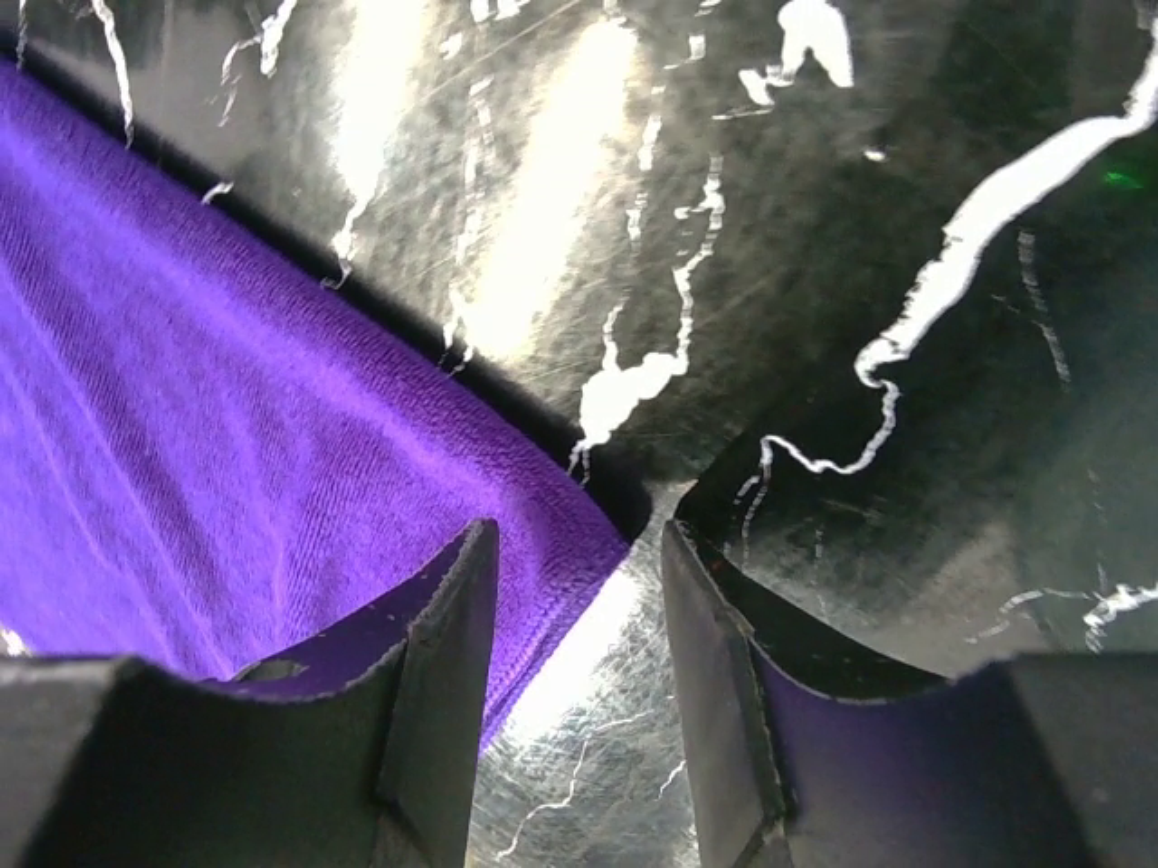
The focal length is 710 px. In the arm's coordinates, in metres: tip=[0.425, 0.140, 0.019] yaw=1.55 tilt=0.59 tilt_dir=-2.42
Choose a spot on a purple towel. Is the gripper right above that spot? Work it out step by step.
Purple towel: at (236, 462)
Spot straight below the gripper: (578, 533)
Error right in the image: about -0.102 m
Error up in the image: about -0.004 m
Image right, in the arm's axes = (cos(yaw), sin(yaw)) = (cos(1.55), sin(1.55)) = (0.021, 1.000)
Image up, in the arm's axes = (-sin(yaw), cos(yaw)) = (-1.000, 0.021)
Move = error right * image right + error up * image up = -0.102 * (0.021, 1.000) + (-0.004) * (-1.000, 0.021) = (0.002, -0.102) m
New position = tip + move = (0.425, 0.140) + (0.002, -0.102) = (0.427, 0.038) m
Distance to move = sqrt(0.002^2 + (-0.102)^2) = 0.102 m
Lined up (within 0.02 m)? 0.102 >= 0.02, so no
